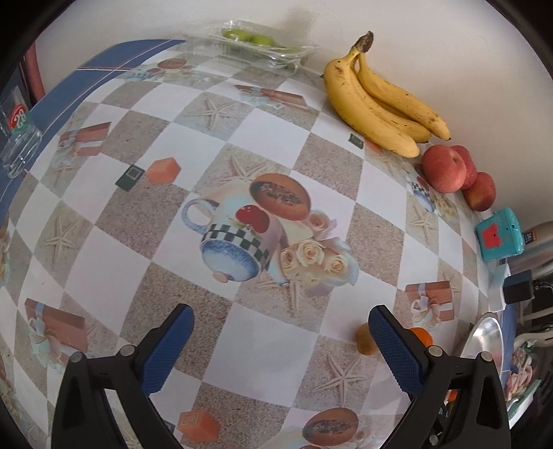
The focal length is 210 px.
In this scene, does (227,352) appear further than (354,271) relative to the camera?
No

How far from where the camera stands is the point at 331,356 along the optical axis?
0.142 m

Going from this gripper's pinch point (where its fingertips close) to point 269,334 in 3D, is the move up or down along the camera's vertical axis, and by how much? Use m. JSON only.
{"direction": "down", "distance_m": 0.028}

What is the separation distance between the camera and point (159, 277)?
130 millimetres

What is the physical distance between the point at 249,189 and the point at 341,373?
16.6cm

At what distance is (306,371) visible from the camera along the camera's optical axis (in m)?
0.134

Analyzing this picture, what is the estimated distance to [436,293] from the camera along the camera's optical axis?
188mm

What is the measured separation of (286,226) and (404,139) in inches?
7.86

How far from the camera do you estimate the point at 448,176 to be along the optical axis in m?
0.212

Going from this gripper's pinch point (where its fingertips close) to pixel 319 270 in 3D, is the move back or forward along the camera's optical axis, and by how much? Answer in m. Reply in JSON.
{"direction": "forward", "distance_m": 0.031}

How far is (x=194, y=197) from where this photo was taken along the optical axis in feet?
0.505

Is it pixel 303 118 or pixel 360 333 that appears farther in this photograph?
pixel 303 118

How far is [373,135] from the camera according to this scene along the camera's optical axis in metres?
0.222

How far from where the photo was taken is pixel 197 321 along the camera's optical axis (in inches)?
5.02

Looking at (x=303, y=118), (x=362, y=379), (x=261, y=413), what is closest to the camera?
(x=261, y=413)

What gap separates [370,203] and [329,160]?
59 millimetres

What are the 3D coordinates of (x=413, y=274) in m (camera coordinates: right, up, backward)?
(0.137, -0.032, -0.186)

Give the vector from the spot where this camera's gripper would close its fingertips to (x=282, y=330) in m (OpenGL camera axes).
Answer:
(0.002, -0.026, -0.010)

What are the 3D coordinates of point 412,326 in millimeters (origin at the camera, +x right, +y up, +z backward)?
(130, -82, -168)

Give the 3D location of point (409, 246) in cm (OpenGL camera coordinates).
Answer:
(13.6, -0.3, -19.5)

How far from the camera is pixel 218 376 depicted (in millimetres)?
118

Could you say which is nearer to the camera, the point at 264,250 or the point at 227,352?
the point at 227,352

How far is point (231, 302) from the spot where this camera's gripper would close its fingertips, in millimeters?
34

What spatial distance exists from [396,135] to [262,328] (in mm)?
261

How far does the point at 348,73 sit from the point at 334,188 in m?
0.175

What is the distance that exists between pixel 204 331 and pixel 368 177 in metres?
0.210

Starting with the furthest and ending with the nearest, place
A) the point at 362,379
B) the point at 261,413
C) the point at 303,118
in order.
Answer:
the point at 303,118 → the point at 362,379 → the point at 261,413
